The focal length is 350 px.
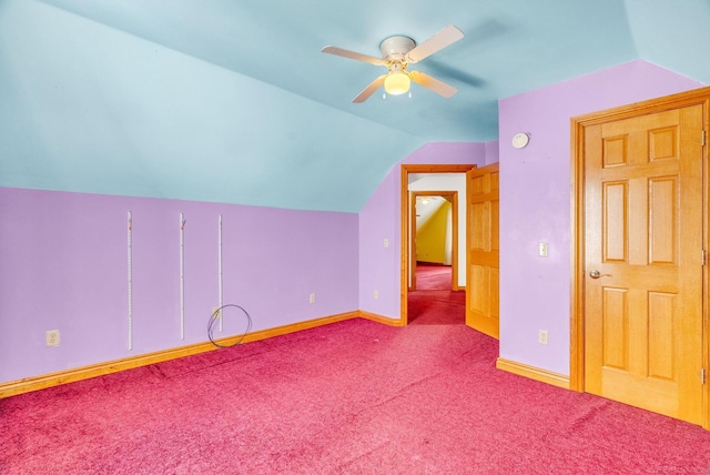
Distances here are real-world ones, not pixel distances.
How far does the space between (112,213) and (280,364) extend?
1.87 m

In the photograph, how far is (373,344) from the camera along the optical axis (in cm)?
359

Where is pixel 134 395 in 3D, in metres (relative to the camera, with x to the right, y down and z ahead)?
(-1.54, 1.10, 2.43)

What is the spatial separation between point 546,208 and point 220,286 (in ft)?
9.94

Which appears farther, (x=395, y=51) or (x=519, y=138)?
(x=519, y=138)

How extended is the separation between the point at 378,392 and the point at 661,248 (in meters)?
2.08

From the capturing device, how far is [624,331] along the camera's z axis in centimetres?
237

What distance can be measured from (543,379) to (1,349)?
12.8ft

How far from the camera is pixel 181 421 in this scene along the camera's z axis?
2104 mm

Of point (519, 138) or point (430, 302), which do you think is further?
point (430, 302)

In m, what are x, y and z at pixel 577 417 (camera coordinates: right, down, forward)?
(1.38, 1.12, 2.16)

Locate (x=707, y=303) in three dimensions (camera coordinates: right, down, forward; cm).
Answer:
(209, 39, 206)

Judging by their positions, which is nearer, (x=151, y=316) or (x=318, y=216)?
(x=151, y=316)

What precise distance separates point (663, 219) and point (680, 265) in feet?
0.98

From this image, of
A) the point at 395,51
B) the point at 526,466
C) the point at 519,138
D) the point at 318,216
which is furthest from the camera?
the point at 318,216

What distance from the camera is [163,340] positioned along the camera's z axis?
3105mm

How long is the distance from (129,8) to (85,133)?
1.05 metres

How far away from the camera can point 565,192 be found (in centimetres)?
260

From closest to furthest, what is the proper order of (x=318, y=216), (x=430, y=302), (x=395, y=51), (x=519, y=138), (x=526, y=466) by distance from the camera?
(x=526, y=466)
(x=395, y=51)
(x=519, y=138)
(x=318, y=216)
(x=430, y=302)

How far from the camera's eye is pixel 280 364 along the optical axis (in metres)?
3.02

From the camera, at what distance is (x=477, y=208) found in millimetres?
4148

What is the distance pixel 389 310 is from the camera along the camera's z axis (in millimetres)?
4406

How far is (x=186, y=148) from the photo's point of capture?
287 cm
